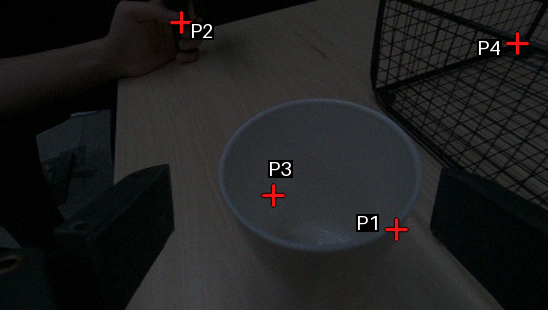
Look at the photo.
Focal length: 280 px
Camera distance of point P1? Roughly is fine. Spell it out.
eight centimetres

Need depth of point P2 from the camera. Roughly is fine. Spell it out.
thirty-five centimetres

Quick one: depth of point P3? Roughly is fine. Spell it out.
fifteen centimetres

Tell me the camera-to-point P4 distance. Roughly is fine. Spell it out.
fifteen centimetres

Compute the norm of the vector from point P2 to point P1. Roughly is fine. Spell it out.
thirty-six centimetres

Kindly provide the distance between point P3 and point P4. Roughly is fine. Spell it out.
fifteen centimetres

